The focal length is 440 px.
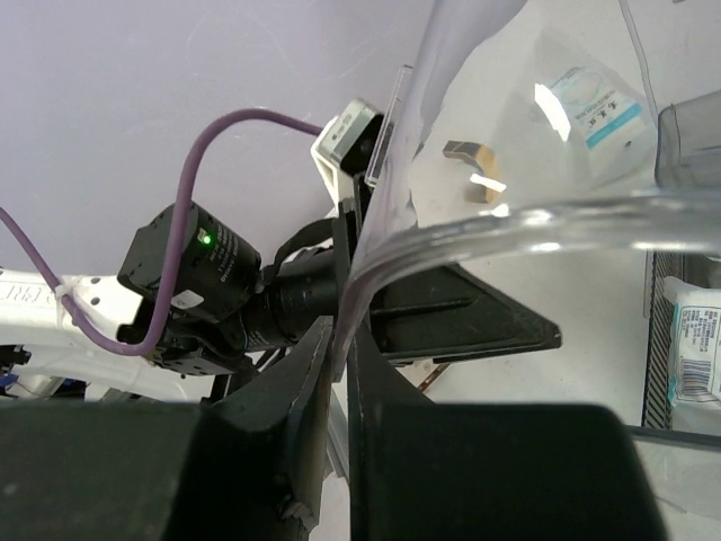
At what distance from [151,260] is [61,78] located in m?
0.482

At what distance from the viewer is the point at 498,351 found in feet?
0.696

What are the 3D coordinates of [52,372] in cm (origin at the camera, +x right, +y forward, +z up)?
(-31.0, 43.8, -9.6)

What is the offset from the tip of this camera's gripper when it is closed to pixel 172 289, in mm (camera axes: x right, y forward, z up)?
(-96, 91, 10)

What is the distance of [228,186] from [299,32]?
0.264 m

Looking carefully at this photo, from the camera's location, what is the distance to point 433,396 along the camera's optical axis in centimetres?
8.1

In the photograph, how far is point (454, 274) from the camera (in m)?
0.226

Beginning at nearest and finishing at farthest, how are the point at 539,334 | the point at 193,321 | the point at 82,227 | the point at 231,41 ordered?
the point at 539,334 < the point at 193,321 < the point at 231,41 < the point at 82,227

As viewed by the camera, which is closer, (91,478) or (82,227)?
(91,478)

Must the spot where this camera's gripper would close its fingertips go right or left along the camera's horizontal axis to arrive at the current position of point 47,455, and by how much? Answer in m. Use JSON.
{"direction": "left", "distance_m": 0.016}

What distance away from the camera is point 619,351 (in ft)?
1.291

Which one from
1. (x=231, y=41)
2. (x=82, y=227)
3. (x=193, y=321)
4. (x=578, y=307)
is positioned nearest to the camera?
(x=193, y=321)

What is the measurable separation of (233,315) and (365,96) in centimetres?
56.7

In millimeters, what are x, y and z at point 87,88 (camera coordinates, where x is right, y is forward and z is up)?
(-365, 582, 252)

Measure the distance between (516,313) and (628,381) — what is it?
0.241 meters

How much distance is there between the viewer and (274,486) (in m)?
0.067

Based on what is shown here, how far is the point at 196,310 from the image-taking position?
0.266 m

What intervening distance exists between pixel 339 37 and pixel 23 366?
59.6cm

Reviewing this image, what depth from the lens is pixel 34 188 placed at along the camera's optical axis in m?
0.620

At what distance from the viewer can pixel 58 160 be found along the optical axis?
61.4cm

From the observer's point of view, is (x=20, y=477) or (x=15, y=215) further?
(x=15, y=215)

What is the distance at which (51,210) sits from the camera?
64.7cm

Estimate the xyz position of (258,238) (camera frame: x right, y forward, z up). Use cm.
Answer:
(-18.9, 81.8, 7.2)

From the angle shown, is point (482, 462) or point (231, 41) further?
point (231, 41)

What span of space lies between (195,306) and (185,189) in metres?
0.069

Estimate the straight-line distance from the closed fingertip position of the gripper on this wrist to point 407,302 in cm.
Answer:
8.7

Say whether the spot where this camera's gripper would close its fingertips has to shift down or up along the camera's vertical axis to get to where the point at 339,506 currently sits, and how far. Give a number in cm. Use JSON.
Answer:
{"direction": "down", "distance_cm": 25.2}
